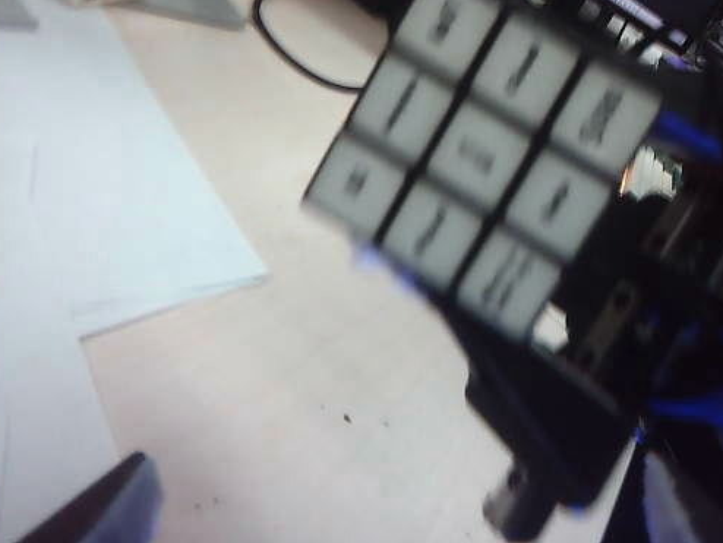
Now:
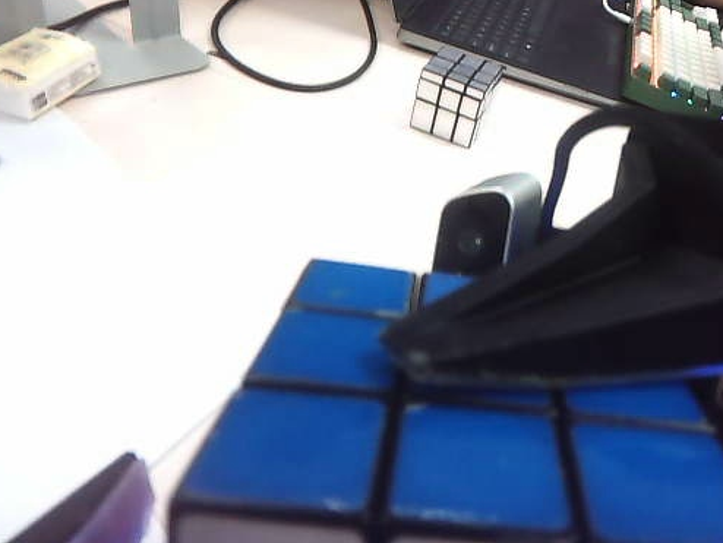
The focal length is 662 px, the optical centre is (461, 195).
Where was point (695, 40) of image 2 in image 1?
[659, 177]
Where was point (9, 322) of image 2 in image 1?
[5, 161]
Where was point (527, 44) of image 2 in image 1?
hidden
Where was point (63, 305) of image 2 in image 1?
[58, 166]
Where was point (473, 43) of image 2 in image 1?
hidden
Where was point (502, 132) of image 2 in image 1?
hidden
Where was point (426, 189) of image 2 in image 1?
hidden
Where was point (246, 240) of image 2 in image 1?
[235, 180]
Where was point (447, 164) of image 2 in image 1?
hidden
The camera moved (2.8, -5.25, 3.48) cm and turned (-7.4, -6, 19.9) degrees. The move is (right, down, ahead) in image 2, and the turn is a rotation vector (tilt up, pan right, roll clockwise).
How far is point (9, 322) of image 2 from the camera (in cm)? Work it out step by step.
Match in image 1: (5, 161)
Lens distortion: small
Without the rotation = (5, 161) rotated by (7.4, 6, -19.9) degrees = (100, 218)
Parallax in y = 218 − 322 = -104 px
Pixels from centre = 218 − 195 = 23 px
Depth = (focal length × move down − pixels from centre × move ahead) ÷ parallax = (662 × (-5.25) − 23 × 3.48) ÷ (-104) = (-3475.5 − 80.04) ÷ (-104) = -3555.54 ÷ (-104) = 34.2 cm
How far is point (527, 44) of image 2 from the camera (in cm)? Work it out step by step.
Match in image 1: hidden, so can't triangulate
Depth by eye ≈ 73.8 cm
